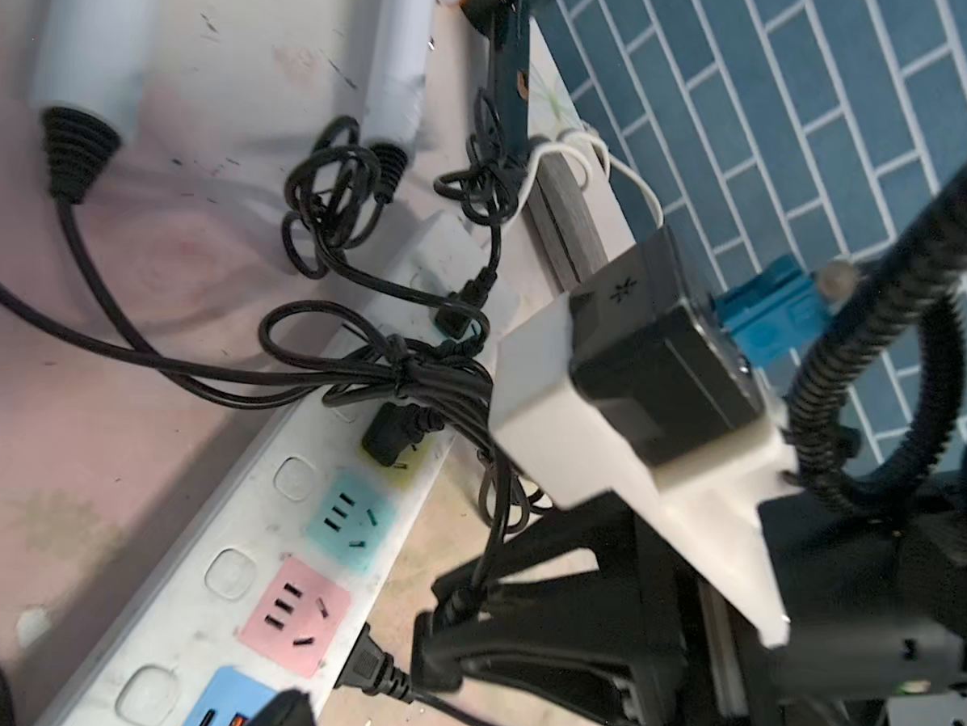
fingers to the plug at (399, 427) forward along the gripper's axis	16 centimetres
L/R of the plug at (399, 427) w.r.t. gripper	left
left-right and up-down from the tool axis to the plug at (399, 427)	7 centimetres left, then 5 centimetres down
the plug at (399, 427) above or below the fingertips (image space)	above
